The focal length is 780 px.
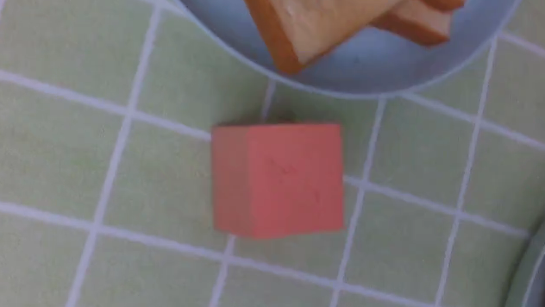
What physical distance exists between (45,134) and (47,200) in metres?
0.02

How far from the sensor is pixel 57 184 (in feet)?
0.83

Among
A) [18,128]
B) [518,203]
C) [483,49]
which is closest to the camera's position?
[18,128]

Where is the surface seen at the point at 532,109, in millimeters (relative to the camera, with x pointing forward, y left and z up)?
(339, -115, 19)

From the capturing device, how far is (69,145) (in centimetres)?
25.3

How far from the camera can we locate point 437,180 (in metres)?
0.32

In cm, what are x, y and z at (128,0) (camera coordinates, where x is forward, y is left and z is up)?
(26.2, 4.8, 5.2)

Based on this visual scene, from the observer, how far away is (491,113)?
0.33 metres

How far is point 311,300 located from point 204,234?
0.05 m

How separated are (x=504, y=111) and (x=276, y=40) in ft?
0.46

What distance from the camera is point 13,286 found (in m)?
0.25

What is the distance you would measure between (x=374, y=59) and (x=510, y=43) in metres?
0.07

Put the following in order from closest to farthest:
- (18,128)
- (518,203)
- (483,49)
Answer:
(18,128), (483,49), (518,203)

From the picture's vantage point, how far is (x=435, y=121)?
1.039 ft

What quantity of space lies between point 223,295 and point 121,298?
0.119ft

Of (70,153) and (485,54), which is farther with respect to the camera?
(485,54)

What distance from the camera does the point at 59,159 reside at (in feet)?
0.83

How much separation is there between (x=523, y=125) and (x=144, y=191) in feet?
0.56

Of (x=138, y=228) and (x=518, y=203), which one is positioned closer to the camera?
(x=138, y=228)

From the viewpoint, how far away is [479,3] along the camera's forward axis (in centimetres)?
31.0

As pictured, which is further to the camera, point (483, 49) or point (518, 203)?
point (518, 203)

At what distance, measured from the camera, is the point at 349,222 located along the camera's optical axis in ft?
0.98

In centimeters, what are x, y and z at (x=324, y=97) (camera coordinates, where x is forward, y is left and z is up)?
(29.4, -2.0, 2.1)
